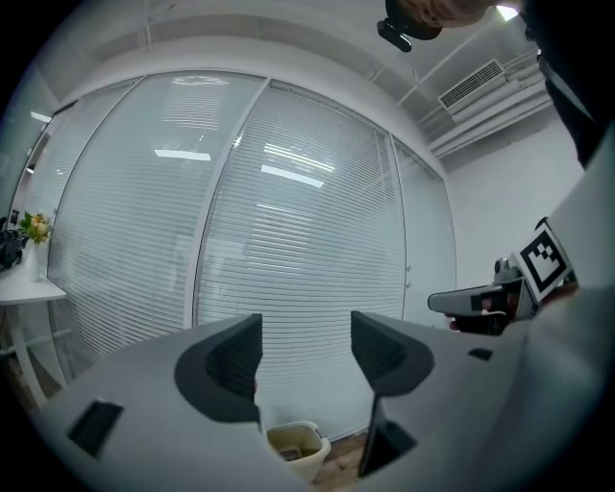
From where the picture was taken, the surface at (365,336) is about 6.9 cm away.
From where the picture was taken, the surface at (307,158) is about 59.8 cm away.
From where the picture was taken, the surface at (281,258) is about 51.1 cm away.
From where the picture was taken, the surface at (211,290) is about 41.3 cm away.
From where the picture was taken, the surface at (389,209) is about 76.6 cm away.
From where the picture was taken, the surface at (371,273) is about 65.9 cm away.
